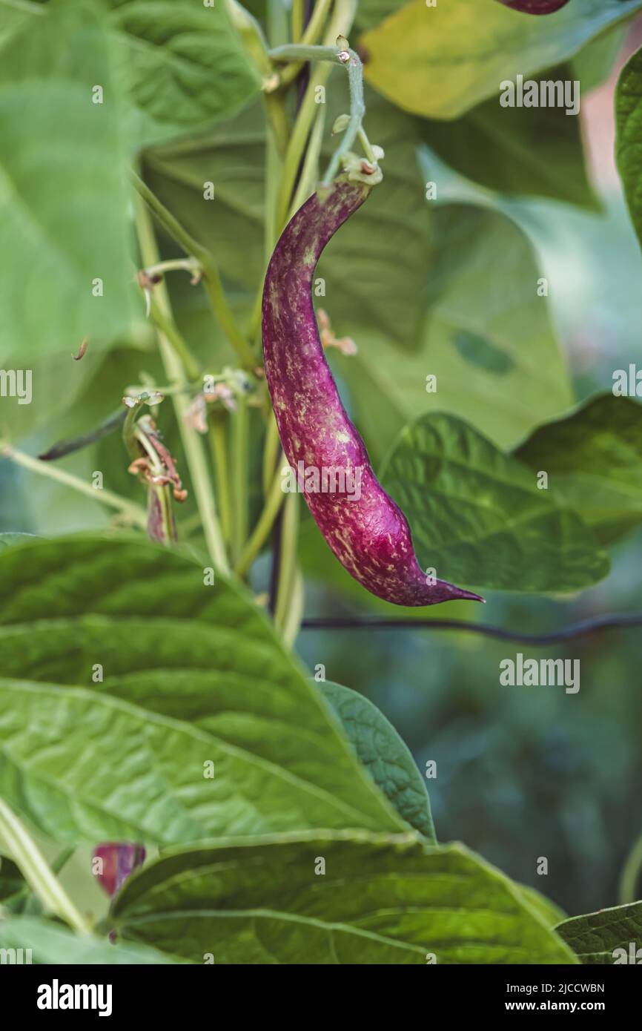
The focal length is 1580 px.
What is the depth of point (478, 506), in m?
0.523
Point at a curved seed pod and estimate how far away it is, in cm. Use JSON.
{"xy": [328, 420], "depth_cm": 40.0}
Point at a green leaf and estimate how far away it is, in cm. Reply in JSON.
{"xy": [335, 903], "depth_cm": 37.9}
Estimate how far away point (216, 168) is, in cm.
61.5
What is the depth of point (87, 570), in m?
0.350
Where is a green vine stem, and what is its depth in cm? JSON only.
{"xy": [182, 405], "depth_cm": 52.0}
